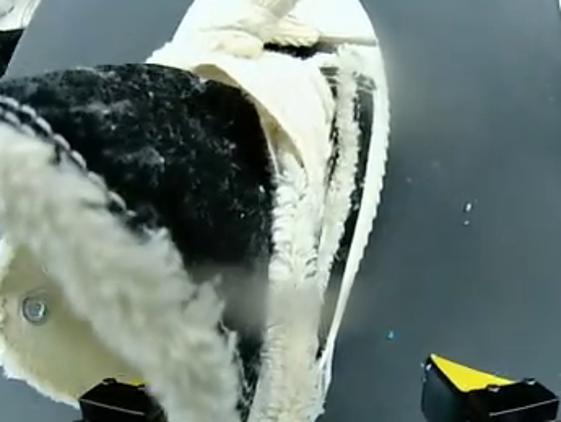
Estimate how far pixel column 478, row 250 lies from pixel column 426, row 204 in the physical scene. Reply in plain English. roughly 1.4 in
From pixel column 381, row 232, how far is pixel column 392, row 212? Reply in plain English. Just about 0.4 in.
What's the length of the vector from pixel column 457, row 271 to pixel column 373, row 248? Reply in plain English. They're about 1.8 in apart.
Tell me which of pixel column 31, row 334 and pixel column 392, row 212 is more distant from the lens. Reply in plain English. Pixel column 392, row 212 is deeper.
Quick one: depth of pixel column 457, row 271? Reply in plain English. The camera is 5.9 in from pixel column 457, row 271.
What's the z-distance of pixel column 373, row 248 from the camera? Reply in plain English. Approximately 6.1 in.
